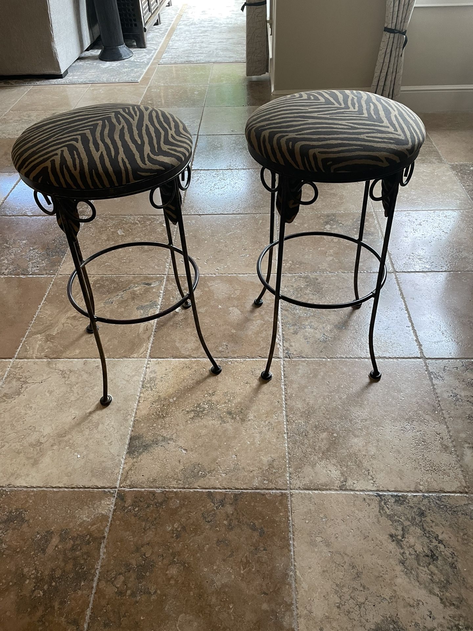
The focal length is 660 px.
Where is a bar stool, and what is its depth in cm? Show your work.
Pixel: (107, 175)
Opposite edges: (84, 109), (215, 374)
Size in pixels = sqrt((215 - 84)^2 + (374 - 109)^2) = 296 px
Actual size: about 71.4 cm
Depth = focal length * actual size / size in pixels = 660 * 71.4 / 296 = 159.2 cm
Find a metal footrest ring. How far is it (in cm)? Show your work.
Pixel: (132, 319)
Opposite edges: (67, 295), (197, 272)
Size in pixels = sqrt((197 - 67)^2 + (295 - 272)^2) = 132 px
Actual size: about 39.0 cm
Depth = focal length * actual size / size in pixels = 660 * 39.0 / 132 = 195.0 cm
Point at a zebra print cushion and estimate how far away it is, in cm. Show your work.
Pixel: (335, 135)
Opposite edges: (245, 133), (424, 137)
Size in pixels = sqrt((424 - 245)^2 + (137 - 133)^2) = 179 px
Actual size: about 42.7 cm
Depth = focal length * actual size / size in pixels = 660 * 42.7 / 179 = 157.4 cm
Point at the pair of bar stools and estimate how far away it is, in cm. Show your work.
Pixel: (166, 159)
Opposite edges: (34, 191), (412, 166)
Size in pixels = sqrt((412 - 34)^2 + (191 - 166)^2) = 379 px
Actual size: about 91.4 cm
Depth = focal length * actual size / size in pixels = 660 * 91.4 / 379 = 159.2 cm
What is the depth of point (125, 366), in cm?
213.1
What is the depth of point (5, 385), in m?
2.086
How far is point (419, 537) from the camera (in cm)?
167.7
